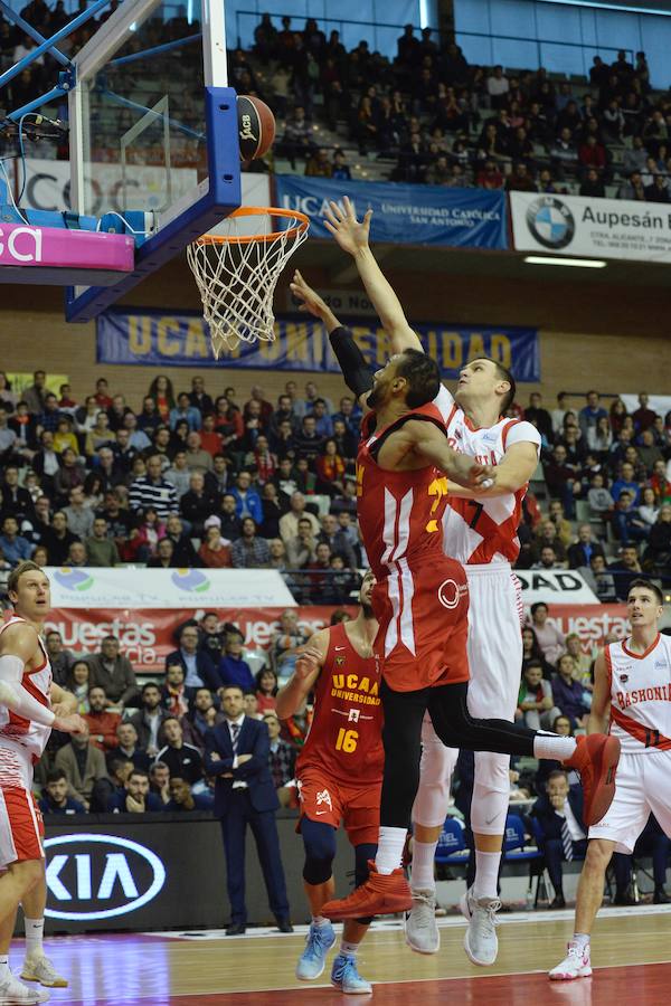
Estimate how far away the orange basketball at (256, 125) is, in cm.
733.6
